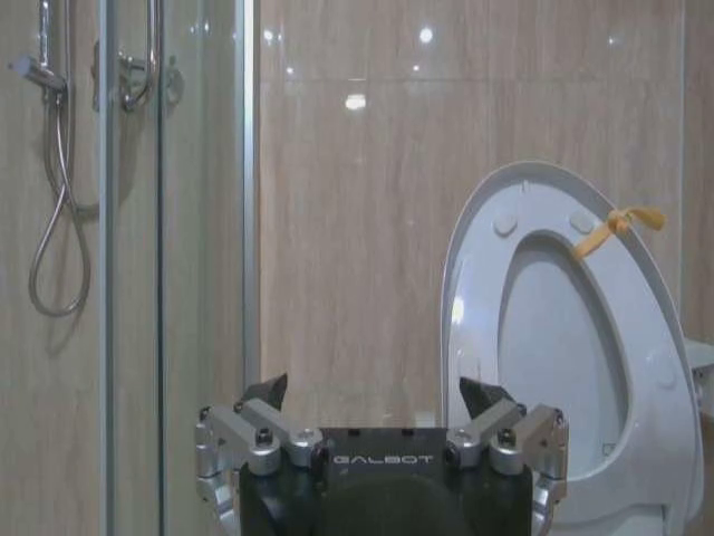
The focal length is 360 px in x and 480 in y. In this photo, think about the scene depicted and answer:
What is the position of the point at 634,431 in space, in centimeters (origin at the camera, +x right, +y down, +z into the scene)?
(41.2, 17.7, 52.3)

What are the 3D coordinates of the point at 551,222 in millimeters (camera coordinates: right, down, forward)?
(345, -66, 628)

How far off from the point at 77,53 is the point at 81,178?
9.29 inches

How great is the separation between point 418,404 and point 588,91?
728mm

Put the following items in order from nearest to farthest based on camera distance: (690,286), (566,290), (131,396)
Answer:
(131,396), (566,290), (690,286)

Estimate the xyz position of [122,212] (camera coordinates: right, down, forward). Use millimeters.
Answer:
(-306, -59, 471)

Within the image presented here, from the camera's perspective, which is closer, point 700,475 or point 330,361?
point 700,475

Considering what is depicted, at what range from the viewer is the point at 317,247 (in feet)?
2.97

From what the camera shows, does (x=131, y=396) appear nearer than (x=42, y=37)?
Yes

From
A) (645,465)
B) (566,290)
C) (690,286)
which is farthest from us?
(690,286)

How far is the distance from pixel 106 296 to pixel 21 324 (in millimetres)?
687

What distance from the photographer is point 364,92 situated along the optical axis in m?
0.91

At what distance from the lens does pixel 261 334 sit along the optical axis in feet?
2.96

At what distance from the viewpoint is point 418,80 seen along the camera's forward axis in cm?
90.7

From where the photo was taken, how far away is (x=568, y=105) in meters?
0.89

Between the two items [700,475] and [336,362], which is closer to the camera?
[700,475]

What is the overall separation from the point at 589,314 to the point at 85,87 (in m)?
1.18

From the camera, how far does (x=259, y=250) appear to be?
0.91 meters

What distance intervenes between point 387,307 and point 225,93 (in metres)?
0.53

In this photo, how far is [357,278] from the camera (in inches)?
35.31

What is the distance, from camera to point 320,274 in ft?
2.96

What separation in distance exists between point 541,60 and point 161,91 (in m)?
0.87

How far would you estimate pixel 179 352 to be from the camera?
1.867 ft
